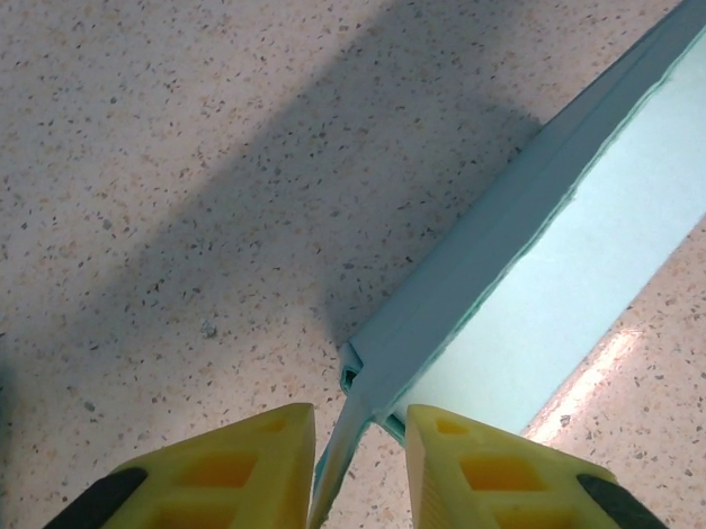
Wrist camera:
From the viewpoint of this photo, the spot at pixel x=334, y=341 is 0.21m away.
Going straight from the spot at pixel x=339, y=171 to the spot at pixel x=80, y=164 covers 0.13m.
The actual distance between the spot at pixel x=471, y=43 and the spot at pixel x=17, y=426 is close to 0.29m.
